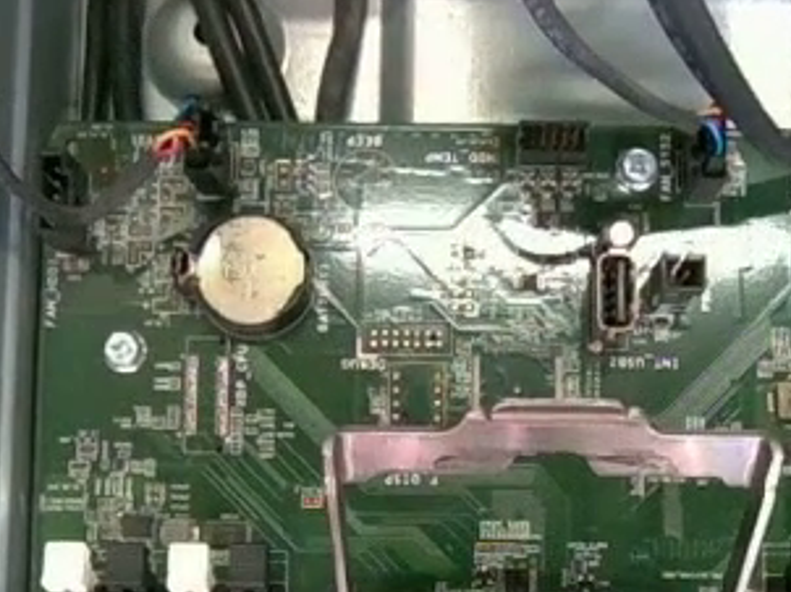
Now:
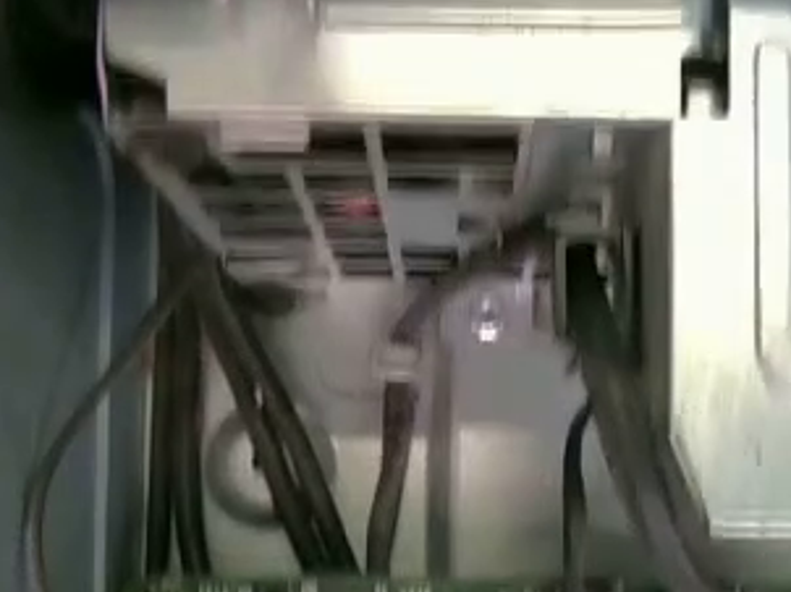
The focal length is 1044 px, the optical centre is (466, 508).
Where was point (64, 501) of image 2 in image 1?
out of view
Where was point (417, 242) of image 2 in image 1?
out of view
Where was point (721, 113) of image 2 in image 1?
out of view
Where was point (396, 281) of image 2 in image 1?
out of view
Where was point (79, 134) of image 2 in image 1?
out of view
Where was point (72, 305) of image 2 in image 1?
out of view
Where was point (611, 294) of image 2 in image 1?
out of view
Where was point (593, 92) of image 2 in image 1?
out of view
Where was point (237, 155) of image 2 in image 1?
out of view
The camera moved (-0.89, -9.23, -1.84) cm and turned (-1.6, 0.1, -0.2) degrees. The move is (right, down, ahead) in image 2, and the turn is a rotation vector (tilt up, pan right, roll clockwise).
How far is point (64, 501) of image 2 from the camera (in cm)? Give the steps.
Same point in image 1: out of view, so can't triangulate
Depth by eye ≈ 18.5 cm
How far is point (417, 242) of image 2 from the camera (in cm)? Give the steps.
Same point in image 1: out of view, so can't triangulate
Depth by eye ≈ 19.2 cm
